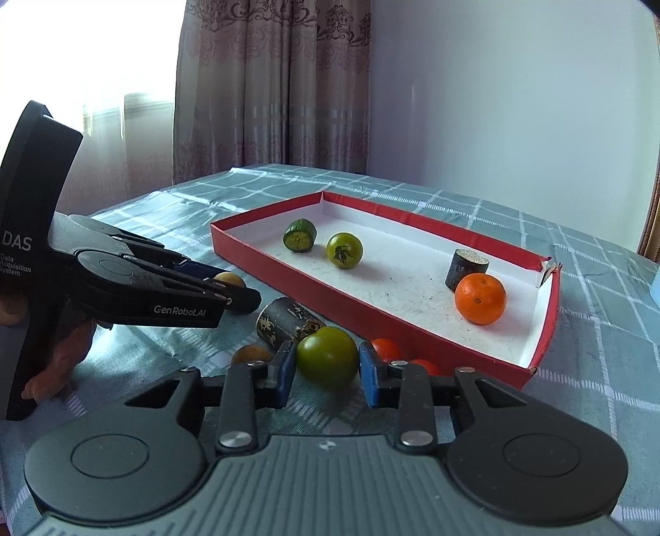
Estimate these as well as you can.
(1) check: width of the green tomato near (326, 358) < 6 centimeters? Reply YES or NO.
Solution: YES
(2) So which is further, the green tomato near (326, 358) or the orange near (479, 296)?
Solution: The orange
